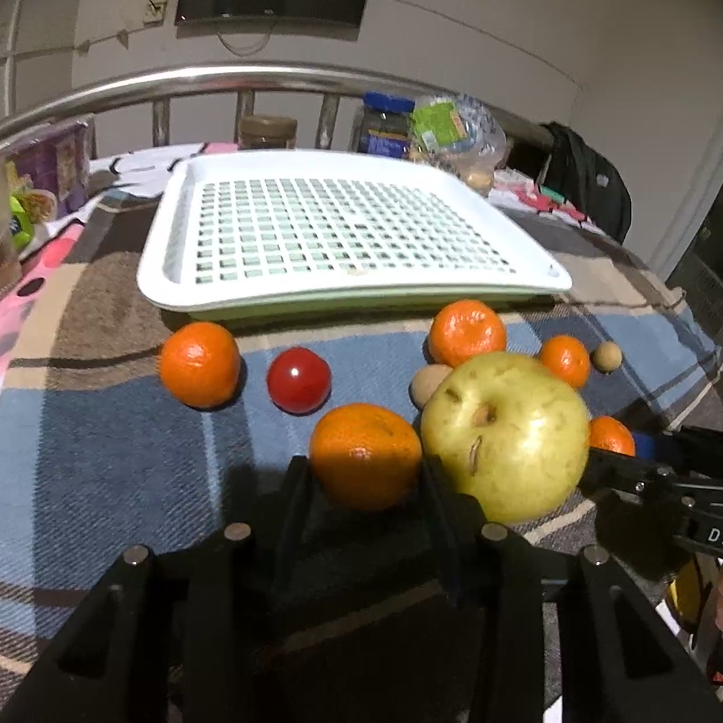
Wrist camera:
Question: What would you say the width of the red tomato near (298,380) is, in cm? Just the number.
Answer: 2.8

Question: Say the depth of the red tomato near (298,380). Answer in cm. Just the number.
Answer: 14.7

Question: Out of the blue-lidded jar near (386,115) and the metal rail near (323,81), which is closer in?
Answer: blue-lidded jar

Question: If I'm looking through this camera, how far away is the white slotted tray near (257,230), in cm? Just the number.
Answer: 24.1

